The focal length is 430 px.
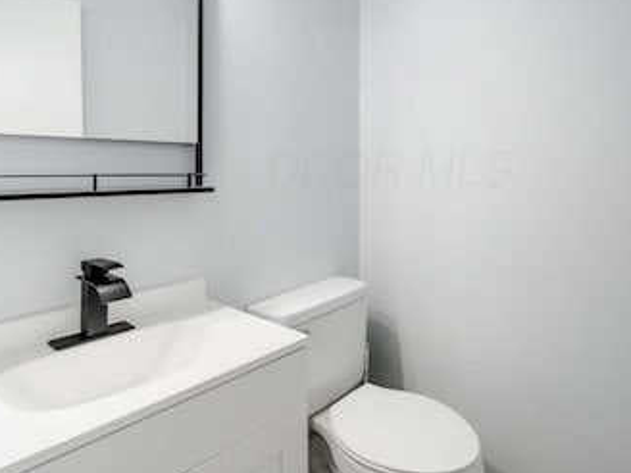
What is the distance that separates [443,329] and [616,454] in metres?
0.62

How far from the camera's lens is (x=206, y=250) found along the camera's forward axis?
1.38 meters

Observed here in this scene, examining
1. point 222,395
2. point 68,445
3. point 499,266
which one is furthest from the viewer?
point 499,266

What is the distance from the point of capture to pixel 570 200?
1.18 metres

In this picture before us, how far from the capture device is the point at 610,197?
110cm

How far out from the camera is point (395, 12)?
153cm

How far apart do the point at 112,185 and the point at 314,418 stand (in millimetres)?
891

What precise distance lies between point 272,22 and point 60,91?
0.66 metres

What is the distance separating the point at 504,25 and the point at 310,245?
103 cm

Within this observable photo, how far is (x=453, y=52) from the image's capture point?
1.37m

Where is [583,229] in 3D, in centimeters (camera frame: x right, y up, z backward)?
(82, 2, -117)

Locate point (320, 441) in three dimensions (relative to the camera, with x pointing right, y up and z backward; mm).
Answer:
(49, -648, -1556)

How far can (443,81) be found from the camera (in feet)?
4.65

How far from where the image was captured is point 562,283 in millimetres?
1244

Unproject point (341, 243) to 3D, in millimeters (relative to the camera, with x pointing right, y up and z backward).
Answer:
(132, -7, -1762)

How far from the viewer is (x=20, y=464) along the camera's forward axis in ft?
2.46

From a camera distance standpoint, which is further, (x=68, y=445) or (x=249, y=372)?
(x=249, y=372)

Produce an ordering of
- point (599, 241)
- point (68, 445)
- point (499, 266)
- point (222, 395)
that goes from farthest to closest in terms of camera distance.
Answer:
point (499, 266) → point (599, 241) → point (222, 395) → point (68, 445)

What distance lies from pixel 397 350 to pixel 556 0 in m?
1.40

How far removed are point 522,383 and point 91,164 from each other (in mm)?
1420

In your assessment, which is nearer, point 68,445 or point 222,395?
point 68,445

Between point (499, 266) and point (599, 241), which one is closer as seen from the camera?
point (599, 241)

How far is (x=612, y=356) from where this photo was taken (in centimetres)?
118
